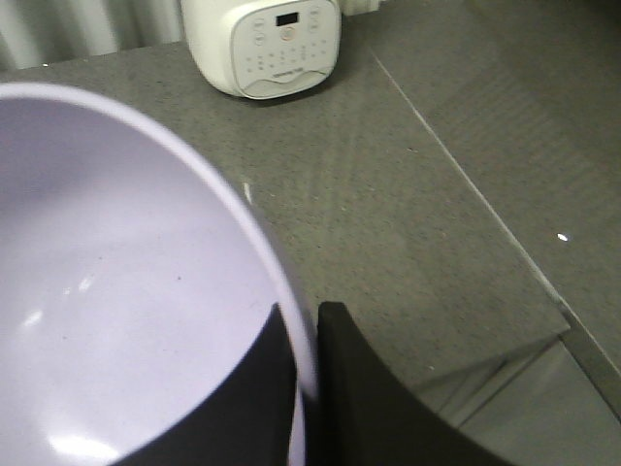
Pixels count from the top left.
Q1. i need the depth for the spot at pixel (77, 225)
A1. About 15.8 centimeters.

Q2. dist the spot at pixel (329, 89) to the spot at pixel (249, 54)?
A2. Looks like 15.8 centimeters.

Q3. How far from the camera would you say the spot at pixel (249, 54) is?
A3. Estimated at 61.9 centimeters.

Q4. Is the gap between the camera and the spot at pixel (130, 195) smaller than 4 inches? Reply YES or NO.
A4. NO

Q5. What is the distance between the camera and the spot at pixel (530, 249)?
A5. Looks like 55.1 centimeters.

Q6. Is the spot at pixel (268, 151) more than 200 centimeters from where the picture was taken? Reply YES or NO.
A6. NO

